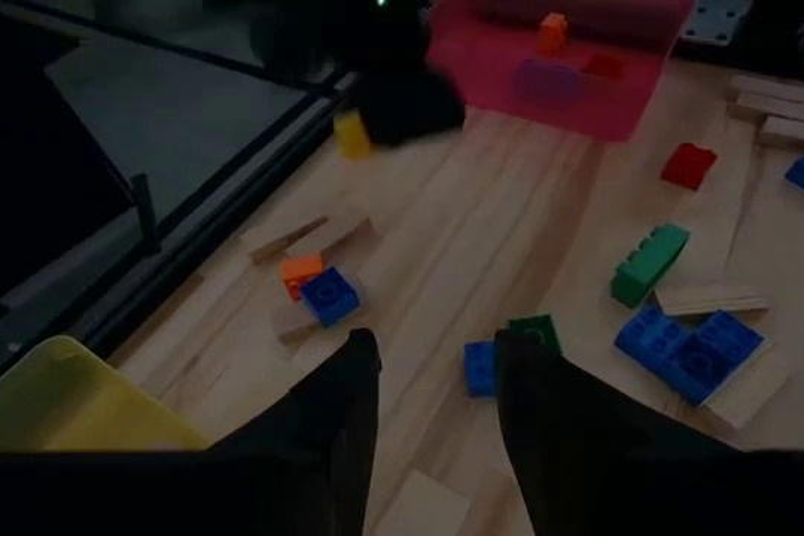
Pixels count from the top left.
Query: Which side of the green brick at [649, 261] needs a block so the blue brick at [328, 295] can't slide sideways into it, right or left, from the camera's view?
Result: left
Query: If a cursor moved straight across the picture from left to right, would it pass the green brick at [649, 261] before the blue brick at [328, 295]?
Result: no
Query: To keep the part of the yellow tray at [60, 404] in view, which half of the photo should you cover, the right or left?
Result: right
